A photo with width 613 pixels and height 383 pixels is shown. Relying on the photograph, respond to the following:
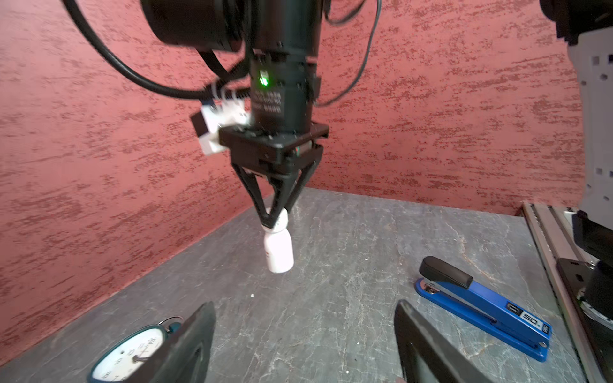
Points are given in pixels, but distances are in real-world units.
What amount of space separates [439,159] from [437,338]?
64.3 cm

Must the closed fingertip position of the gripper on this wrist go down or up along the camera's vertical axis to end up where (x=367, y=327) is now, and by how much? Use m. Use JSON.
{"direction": "down", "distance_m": 0.140}

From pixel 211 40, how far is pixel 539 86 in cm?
64.2

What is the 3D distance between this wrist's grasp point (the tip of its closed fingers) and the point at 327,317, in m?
0.288

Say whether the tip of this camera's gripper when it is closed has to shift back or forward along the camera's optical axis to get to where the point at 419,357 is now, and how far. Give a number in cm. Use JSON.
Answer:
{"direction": "back", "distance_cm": 1.7}

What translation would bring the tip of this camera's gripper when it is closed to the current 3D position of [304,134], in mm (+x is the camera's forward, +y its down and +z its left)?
(100, -97, -1)

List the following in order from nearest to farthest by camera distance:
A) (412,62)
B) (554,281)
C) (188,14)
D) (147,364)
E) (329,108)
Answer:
(147,364) → (188,14) → (554,281) → (412,62) → (329,108)

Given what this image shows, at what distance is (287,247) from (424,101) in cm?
54.4

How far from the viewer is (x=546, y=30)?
0.422 m

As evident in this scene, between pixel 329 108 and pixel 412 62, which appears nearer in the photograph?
pixel 412 62

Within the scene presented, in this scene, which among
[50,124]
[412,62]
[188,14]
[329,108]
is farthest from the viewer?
[329,108]

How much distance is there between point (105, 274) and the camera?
467 mm

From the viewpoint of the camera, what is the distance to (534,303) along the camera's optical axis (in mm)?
316

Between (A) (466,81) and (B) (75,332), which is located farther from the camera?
(A) (466,81)

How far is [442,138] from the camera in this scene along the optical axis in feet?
1.916

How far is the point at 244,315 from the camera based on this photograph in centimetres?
36.9

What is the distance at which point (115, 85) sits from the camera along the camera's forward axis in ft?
1.450

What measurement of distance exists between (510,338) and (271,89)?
15.48 inches

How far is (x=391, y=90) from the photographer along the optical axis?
0.609 m

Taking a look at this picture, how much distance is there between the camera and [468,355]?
0.886ft

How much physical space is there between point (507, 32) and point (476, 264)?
45.2 centimetres

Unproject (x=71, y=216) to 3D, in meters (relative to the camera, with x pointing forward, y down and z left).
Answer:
(0.413, 0.047, 0.446)

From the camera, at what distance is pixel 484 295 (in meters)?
0.287

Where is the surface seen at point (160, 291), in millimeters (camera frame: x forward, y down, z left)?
(447, 197, 299)

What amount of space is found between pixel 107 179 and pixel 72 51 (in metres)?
0.222

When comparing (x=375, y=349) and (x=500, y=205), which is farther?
(x=500, y=205)

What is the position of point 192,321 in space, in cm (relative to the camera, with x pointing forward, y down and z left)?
(8.0, 4.5, 4.1)
